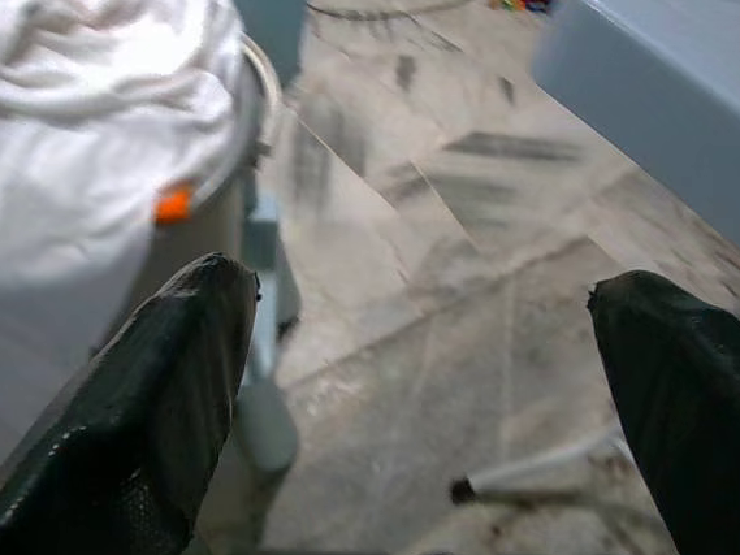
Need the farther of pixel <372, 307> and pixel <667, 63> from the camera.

pixel <372, 307>

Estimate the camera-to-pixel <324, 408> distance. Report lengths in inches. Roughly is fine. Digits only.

34

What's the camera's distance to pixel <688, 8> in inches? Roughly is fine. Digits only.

8

